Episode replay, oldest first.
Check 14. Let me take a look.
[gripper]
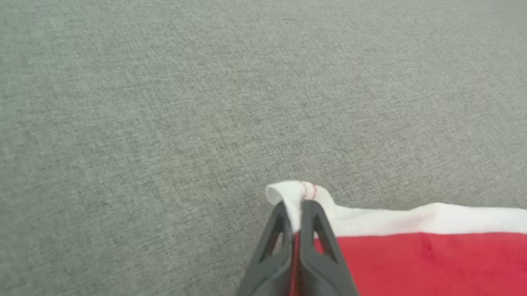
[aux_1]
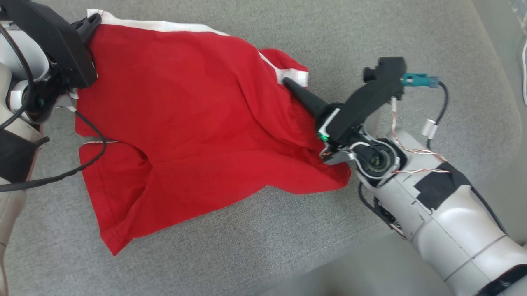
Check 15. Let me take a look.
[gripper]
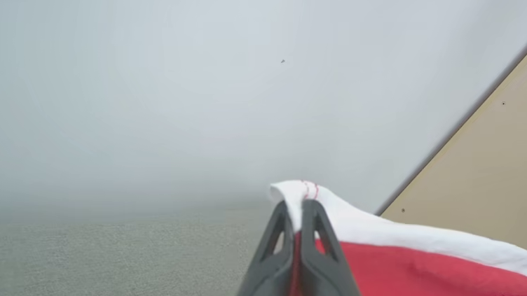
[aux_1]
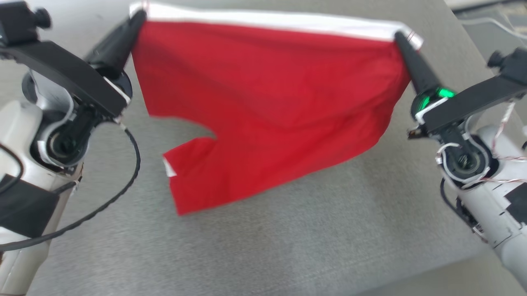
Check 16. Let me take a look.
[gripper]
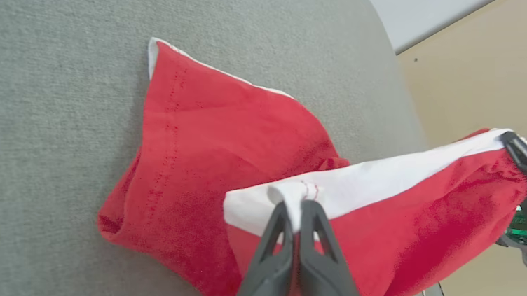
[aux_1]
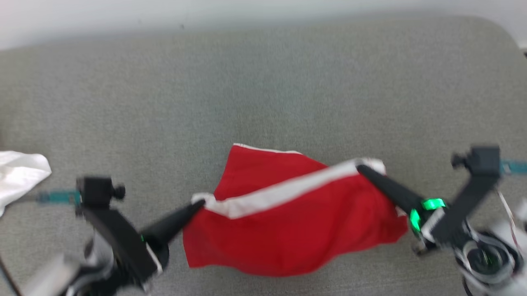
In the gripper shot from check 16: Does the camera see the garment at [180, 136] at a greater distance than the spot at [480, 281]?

No

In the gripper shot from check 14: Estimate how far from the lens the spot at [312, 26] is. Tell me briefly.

Close to 205 millimetres.

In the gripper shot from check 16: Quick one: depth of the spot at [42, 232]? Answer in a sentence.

It's roughly 158 millimetres from the lens.

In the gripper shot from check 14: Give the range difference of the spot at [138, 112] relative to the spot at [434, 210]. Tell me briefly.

Just about -27 millimetres.

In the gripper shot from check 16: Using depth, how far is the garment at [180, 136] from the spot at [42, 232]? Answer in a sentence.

It comes to 90 millimetres.

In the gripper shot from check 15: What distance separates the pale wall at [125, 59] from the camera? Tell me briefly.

About 373 millimetres from the camera.

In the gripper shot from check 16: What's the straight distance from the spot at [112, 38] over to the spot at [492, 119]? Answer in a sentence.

It comes to 978 millimetres.

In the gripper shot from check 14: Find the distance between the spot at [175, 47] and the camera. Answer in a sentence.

Its depth is about 157 millimetres.

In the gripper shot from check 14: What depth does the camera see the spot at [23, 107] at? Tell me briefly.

Somewhere near 120 millimetres.

